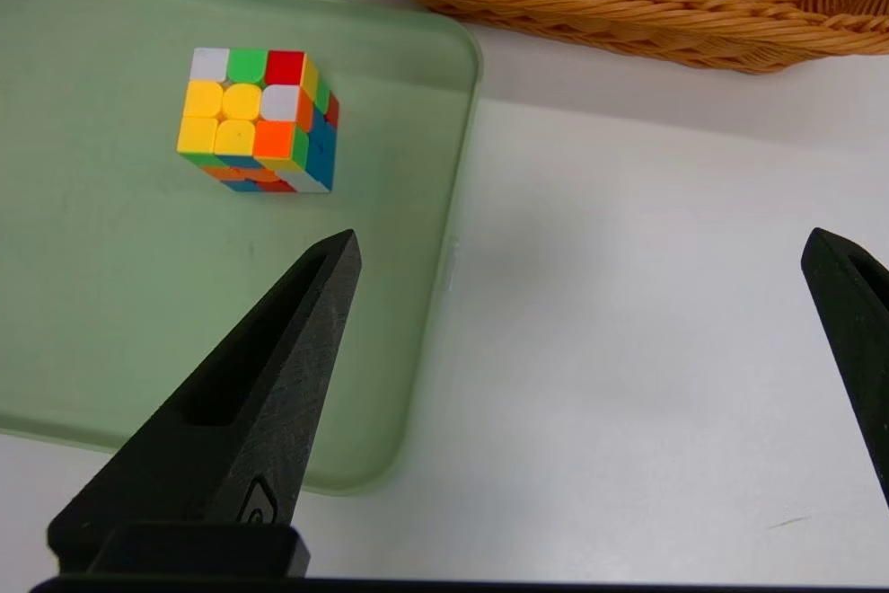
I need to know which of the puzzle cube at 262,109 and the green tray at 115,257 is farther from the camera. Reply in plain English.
The green tray.

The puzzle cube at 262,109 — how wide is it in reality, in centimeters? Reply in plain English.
7.6 centimeters, roughly.

